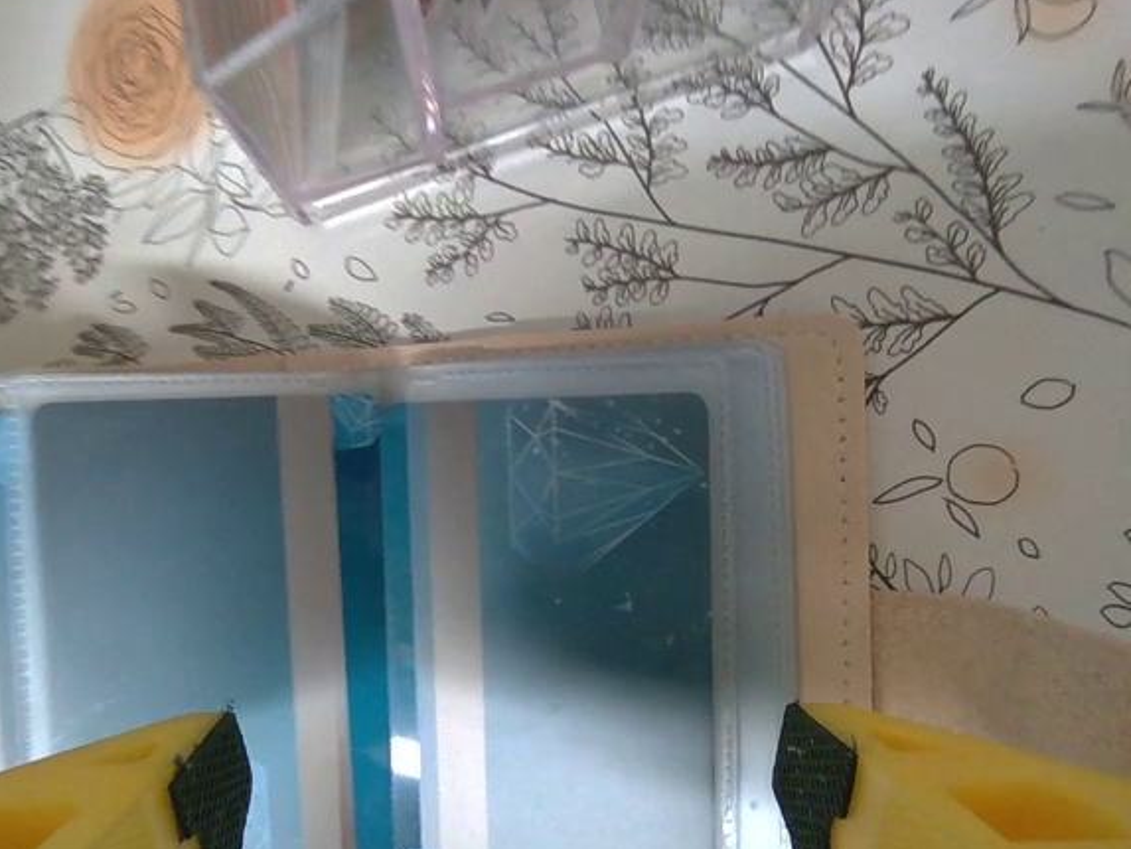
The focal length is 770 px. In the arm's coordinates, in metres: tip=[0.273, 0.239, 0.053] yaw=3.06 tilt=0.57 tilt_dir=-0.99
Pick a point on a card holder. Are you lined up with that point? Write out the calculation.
Card holder: at (334, 553)
Where the gripper would land: (583, 675)
Offset right in the picture ~ -0.040 m
Offset up in the picture ~ 0.020 m
Picture right, in the arm's axes = (cos(yaw), sin(yaw)) = (cos(3.06), sin(3.06)) = (-0.997, 0.082)
Picture up, in the arm's axes = (-sin(yaw), cos(yaw)) = (-0.082, -0.997)
Move = offset right * picture right + offset up * picture up = -0.040 * (-0.997, 0.082) + 0.020 * (-0.082, -0.997) = (0.038, -0.023) m
Target = tip + move = (0.273, 0.239) + (0.038, -0.023) = (0.311, 0.216) m
Length of the move = sqrt(0.038**2 + (-0.023)**2) = 0.044 m
Lined up (within 0.02 m)? 0.044 >= 0.02, so no
